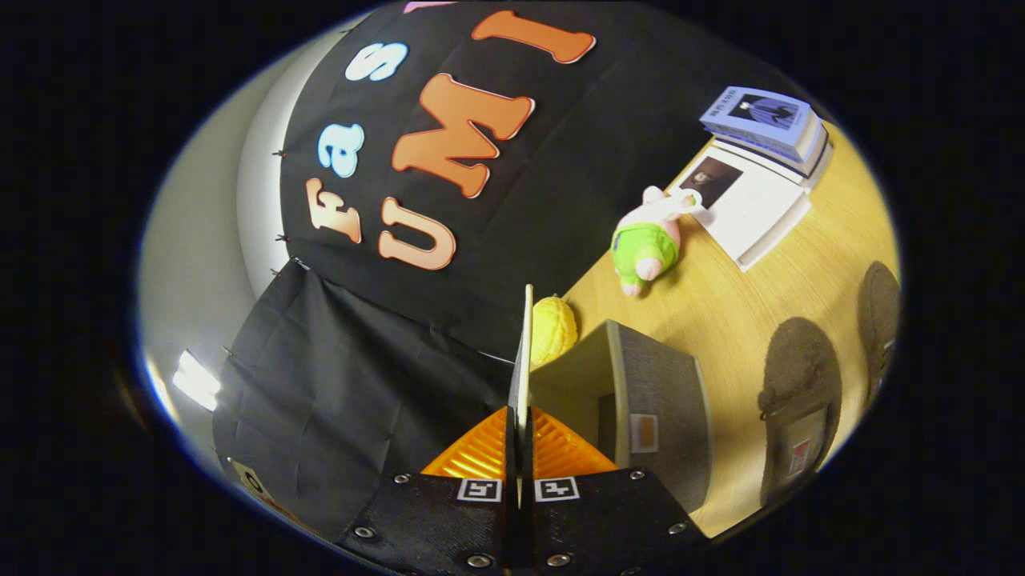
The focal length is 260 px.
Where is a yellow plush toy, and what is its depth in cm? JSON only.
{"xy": [553, 338], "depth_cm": 56.8}
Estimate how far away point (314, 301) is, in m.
0.997
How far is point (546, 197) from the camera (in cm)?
66.5
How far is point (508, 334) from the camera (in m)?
1.176
